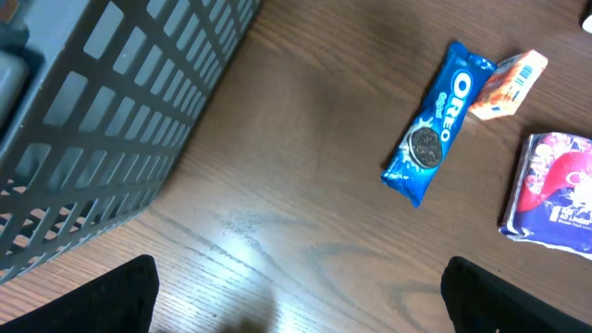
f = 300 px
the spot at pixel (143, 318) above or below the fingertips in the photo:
Below
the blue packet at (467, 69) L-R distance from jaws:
Right: 20cm
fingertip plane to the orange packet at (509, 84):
26cm
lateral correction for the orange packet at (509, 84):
Right
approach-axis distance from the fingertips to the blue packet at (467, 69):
30cm
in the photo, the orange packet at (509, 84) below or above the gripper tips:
Above
